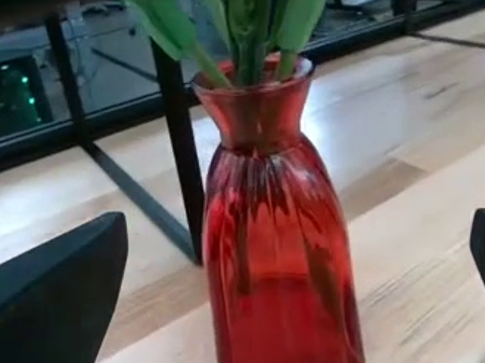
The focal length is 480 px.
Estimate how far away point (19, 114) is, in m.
2.580
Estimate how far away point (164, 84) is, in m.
0.196
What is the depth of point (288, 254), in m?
0.150
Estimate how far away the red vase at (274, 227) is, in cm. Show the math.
Real size ≈ 4.5 cm
Endpoints: (204, 237), (343, 218)
Size in the image = √((343 − 204)² + (237 − 218)²) = 140 px
Depth = focal length × real size ÷ size in the image = 480 × 4.5 ÷ 140 = 15.4 cm
